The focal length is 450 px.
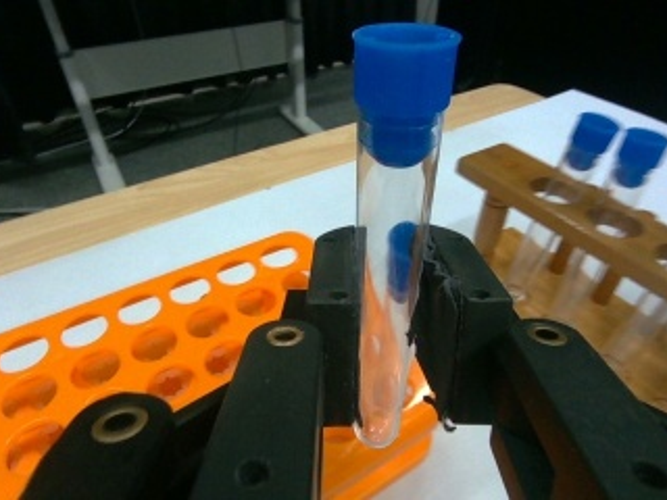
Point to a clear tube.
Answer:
(394, 259)

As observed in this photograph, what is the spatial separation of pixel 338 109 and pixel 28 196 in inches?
48.35

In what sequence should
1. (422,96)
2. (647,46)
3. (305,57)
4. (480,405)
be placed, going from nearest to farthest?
(422,96) → (480,405) → (647,46) → (305,57)

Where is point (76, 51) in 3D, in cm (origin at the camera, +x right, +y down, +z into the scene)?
(-78.1, -60.5, 138.8)

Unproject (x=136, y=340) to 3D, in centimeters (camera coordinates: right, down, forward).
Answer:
(-8.0, 3.7, 18.6)

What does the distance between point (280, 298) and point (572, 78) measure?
1167 mm

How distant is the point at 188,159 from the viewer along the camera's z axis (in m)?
1.657

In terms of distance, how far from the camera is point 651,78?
913 mm

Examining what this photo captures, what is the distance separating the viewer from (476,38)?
1.321 meters

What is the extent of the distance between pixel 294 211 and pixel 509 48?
1.187 meters

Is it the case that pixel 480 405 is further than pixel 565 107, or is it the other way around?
pixel 565 107

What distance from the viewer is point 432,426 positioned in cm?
16.6

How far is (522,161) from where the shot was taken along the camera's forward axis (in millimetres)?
225

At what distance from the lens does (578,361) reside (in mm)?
62

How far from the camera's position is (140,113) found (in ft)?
6.294

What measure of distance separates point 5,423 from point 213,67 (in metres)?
1.664

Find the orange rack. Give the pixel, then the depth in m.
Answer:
(142, 344), 0.187 m

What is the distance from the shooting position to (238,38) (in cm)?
162.4

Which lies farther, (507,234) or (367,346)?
(507,234)
